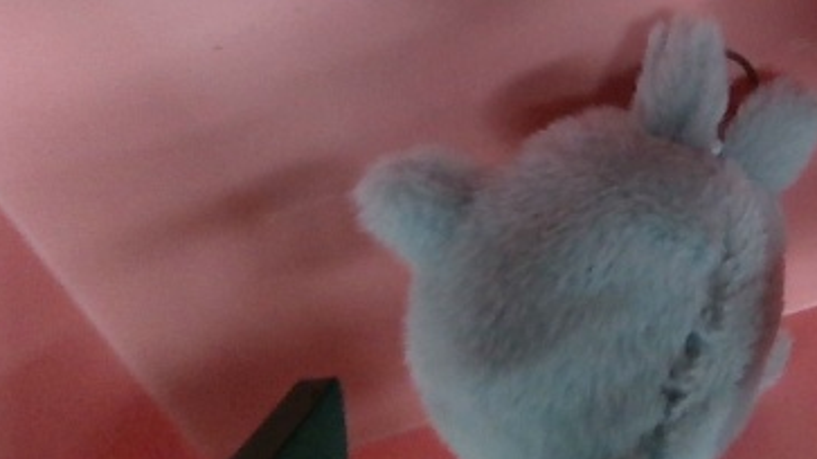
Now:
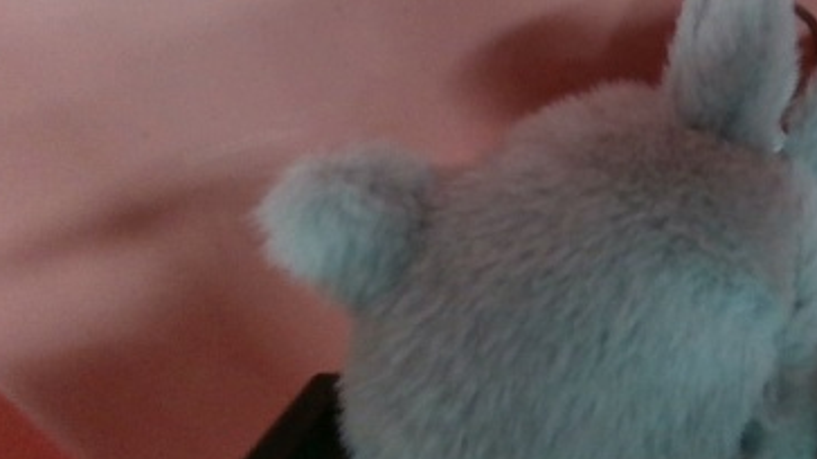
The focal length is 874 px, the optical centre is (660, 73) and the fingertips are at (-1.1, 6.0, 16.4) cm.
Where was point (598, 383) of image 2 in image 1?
[585, 300]
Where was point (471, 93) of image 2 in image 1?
[496, 116]
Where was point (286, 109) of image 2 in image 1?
[362, 132]
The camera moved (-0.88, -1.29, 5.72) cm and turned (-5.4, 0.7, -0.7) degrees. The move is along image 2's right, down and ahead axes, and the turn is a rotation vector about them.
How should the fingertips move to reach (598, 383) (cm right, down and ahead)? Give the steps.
Match in image 1: (585, 300)
Lens distortion: small
Corrected for the turn = (585, 300) rotated by (5.4, -0.7, 0.7) degrees = (574, 213)
Disparity in y = 213 − 383 = -170 px
Pixels from centre = 213 − 73 = 140 px
Depth = (focal length × move down − pixels from centre × move ahead) ÷ disparity = (874 × (-1.29) − 140 × 5.72) ÷ (-170) = (-1127.46 − 800.8) ÷ (-170) = -1928.26 ÷ (-170) = 11.3 cm
Right of the camera = (x − centre x) × depth ÷ focal length = (598 − 660) × 11.3 ÷ 874 = -0.8 cm
Down from the camera = (y − centre y) × depth ÷ focal length = (383 − 73) × 11.3 ÷ 874 = 4.0 cm
Offset = (right, down, depth) − fingertips = (-0.8, 4.0, 11.3) − (-1.1, 6.0, 16.4) = (0.3, -2.0, -5.1) cm
Between the fingers? no
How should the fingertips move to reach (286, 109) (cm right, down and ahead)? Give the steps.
Match in image 1: (362, 132)
Lens distortion: small
Corrected for the turn = (362, 132) rotated by (5.4, -0.7, 0.7) degrees = (350, 46)
Disparity in x = 350 − 286 = 64 px
Pixels from centre = 350 − 660 = -310 px
Depth = (focal length × move right − pixels from centre × move ahead) ÷ disparity = (874 × (-0.88) − (-310) × 5.72) ÷ 64 = (-769.12 − (-1773.2)) ÷ 64 = 1004.08 ÷ 64 = 15.7 cm
Right of the camera = (x − centre x) × depth ÷ focal length = (286 − 660) × 15.7 ÷ 874 = -6.7 cm
Down from the camera = (y − centre y) × depth ÷ focal length = (109 − 73) × 15.7 ÷ 874 = 0.6 cm
Offset = (right, down, depth) − fingertips = (-6.7, 0.6, 15.7) − (-1.1, 6.0, 16.4) = (-5.6, -5.4, -0.7) cm
Between the fingers? no
